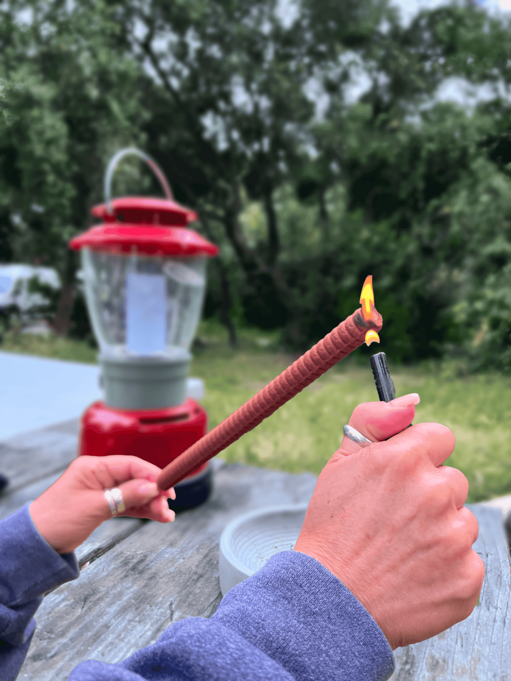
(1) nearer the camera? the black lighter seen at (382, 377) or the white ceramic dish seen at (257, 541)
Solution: The black lighter sits closer.
